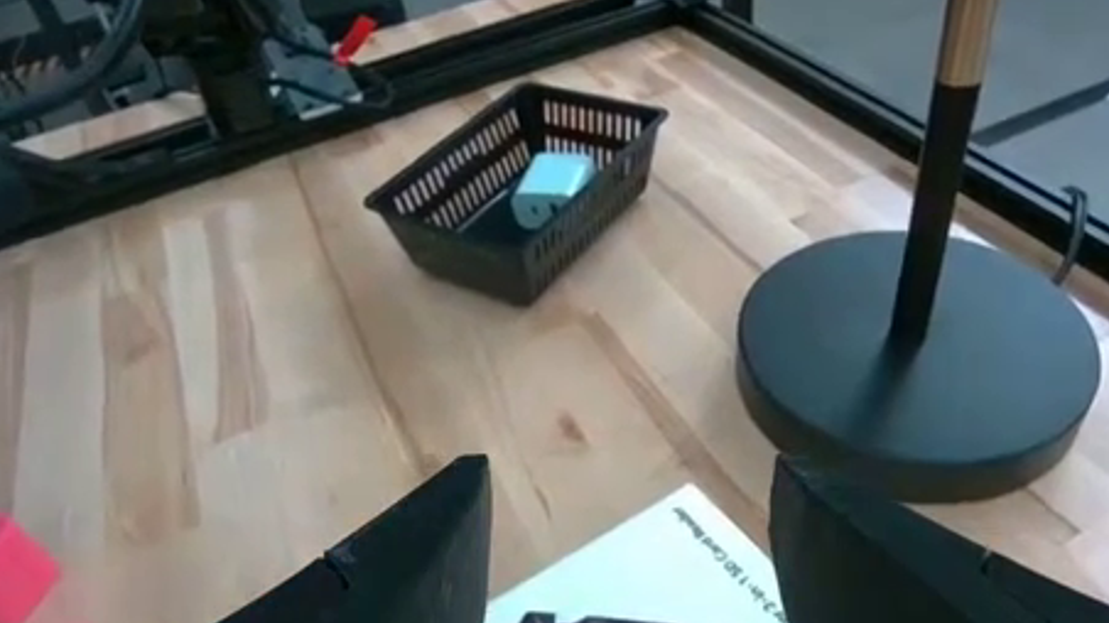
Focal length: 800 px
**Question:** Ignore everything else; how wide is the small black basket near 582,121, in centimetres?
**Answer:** I'd estimate 16.4 cm.

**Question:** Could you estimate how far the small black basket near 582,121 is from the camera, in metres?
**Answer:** Around 0.516 m.

